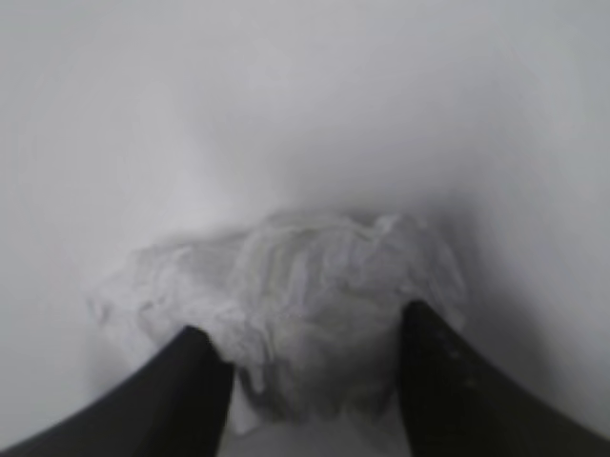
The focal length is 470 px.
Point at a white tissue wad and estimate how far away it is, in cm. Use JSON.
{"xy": [297, 299], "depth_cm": 9.9}
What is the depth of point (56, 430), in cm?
6.7
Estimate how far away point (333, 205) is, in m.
0.13
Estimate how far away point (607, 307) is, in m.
0.12
